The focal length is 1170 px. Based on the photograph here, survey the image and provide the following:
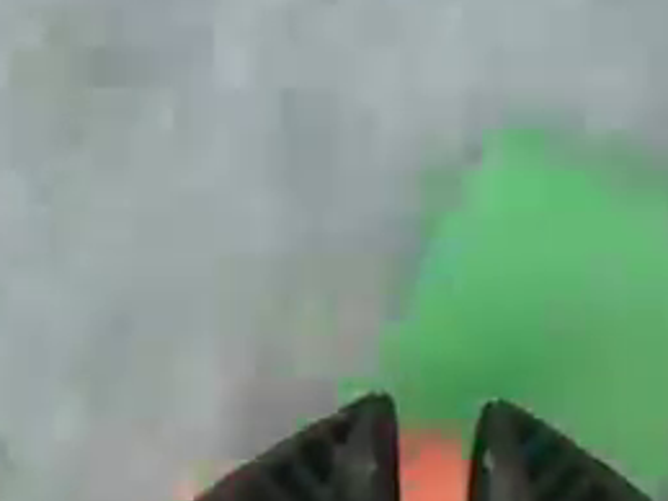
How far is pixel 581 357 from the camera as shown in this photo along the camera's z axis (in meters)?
0.124

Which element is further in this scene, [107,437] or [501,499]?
[107,437]

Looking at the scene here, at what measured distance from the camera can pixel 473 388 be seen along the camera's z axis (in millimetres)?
128

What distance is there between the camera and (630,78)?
12.1 centimetres

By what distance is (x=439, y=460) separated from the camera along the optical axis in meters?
0.131

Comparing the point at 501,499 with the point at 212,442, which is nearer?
the point at 501,499

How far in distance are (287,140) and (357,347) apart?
0.027 m

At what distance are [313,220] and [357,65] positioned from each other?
0.062ft

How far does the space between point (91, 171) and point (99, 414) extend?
0.032 meters

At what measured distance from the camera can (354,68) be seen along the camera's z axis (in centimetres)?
12.3

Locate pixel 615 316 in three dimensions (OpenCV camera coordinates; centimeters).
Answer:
(3.0, 0.7, 12.2)

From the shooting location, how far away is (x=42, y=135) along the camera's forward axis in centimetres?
12.9

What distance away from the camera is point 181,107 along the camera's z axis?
126 millimetres

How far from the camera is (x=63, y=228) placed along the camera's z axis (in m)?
0.134

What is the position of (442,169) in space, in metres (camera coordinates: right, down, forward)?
(0.012, -0.009, 0.127)

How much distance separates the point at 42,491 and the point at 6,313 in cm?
2.6

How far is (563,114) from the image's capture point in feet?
0.404

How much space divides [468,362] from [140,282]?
0.039 metres

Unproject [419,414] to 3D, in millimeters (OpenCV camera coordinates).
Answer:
(9, 18, 130)
